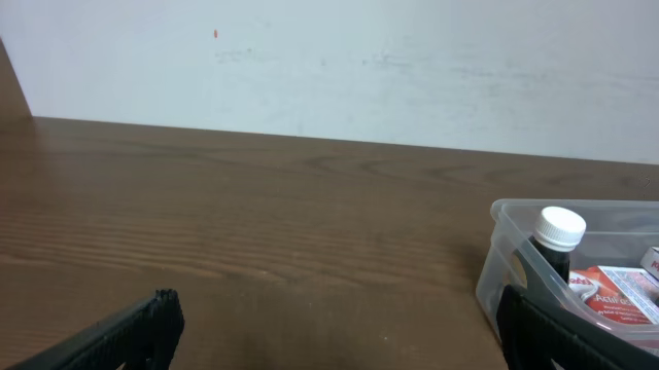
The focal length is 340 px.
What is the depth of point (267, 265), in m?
0.34
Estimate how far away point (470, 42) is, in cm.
53.1
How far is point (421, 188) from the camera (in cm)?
49.6
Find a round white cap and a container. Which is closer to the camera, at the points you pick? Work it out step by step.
Round white cap: at (559, 230), depth ≈ 23.9 cm
Container: at (621, 235), depth ≈ 32.9 cm
Depths: 23.9 < 32.9
Closer: round white cap
